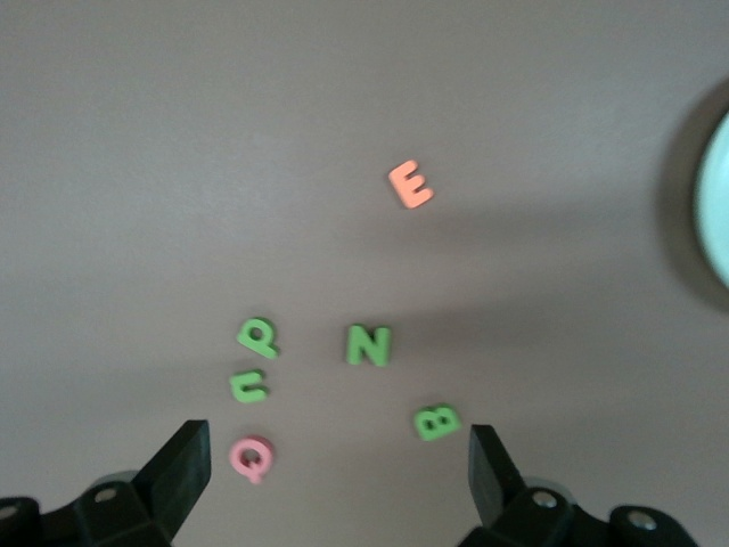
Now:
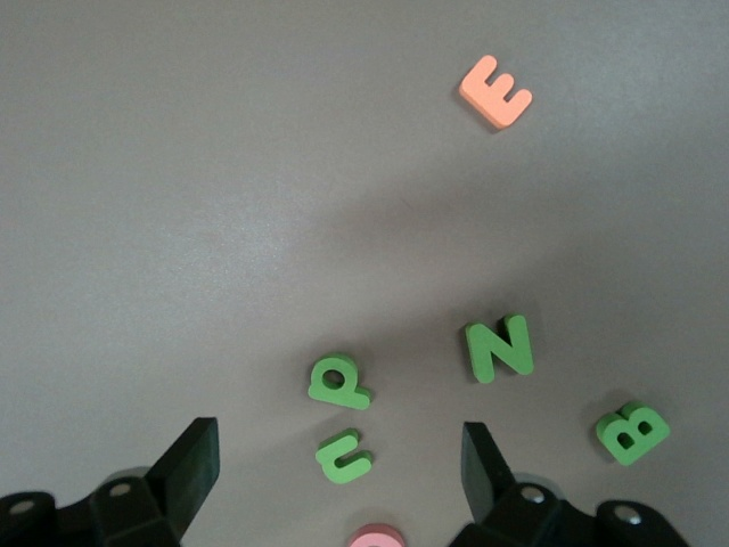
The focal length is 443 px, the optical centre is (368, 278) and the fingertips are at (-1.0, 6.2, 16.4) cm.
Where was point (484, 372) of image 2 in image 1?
[354, 357]
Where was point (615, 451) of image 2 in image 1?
[420, 430]
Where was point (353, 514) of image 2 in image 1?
[245, 425]
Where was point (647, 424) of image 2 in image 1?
[446, 418]
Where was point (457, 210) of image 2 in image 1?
[367, 251]
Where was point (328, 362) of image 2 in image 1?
[256, 322]
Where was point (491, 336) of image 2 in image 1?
[365, 336]
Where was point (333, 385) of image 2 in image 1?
[255, 338]
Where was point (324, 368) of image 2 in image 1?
[251, 325]
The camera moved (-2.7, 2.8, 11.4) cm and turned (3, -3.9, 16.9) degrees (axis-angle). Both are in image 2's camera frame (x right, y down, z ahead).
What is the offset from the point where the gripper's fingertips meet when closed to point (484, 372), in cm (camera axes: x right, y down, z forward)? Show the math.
Same point in image 1: (354, 357)
Lens distortion: small
Corrected for the turn = (354, 357) rotated by (-3, 3.9, -16.9) degrees = (411, 377)
Shift in x = 411 - 484 = -73 px
Pixels from centre = 411 - 368 = 43 px
Depth = (focal length * move right - pixels from centre * move ahead) / shift = (443 * (-2.7) - 43 * 11.4) / (-73) = (-1196.1 - 490.2) / (-73) = -1686.3 / (-73) = 23.1 cm
Right of the camera = (x - centre x) * depth / focal length = (484 - 368) * 23.1 / 443 = 6.0 cm
Down from the camera = (y - centre y) * depth / focal length = (372 - 278) * 23.1 / 443 = 4.9 cm
From the fingertips = (right, down, depth) - fingertips = (6.0, 4.9, 23.1) - (-1.0, 6.2, 16.4) = (7.0, -1.3, 6.7) cm
Between the fingers? no
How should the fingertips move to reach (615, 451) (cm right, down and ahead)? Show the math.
Same point in image 1: (420, 430)
Lens distortion: small
Corrected for the turn = (420, 430) rotated by (-3, 3.9, -16.9) degrees = (499, 431)
Shift in x = 499 - 615 = -116 px
Pixels from centre = 499 - 368 = 131 px
Depth = (focal length * move right - pixels from centre * move ahead) / shift = (443 * (-2.7) - 131 * 11.4) / (-116) = (-1196.1 - 1493.4) / (-116) = -2689.5 / (-116) = 23.2 cm
Right of the camera ~ 13.1 cm
Down from the camera ~ 9.2 cm
From the fingertips = (right, down, depth) - fingertips = (13.1, 9.2, 23.2) - (-1.0, 6.2, 16.4) = (14.1, 3.0, 6.8) cm
Between the fingers? no
